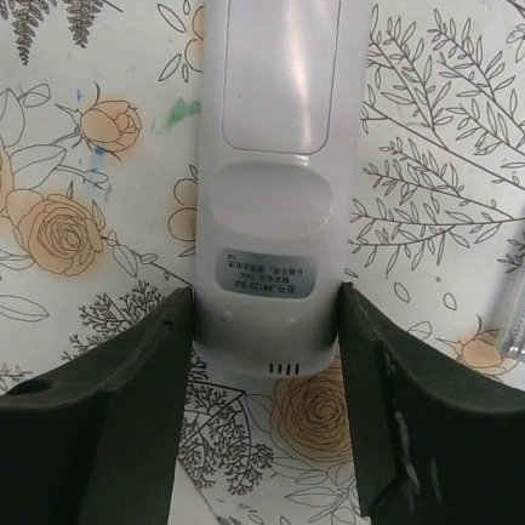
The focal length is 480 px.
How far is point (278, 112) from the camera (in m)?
0.12
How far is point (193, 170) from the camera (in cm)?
14.9
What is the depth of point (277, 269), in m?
0.13
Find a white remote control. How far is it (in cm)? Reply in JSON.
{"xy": [289, 4], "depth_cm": 11.9}
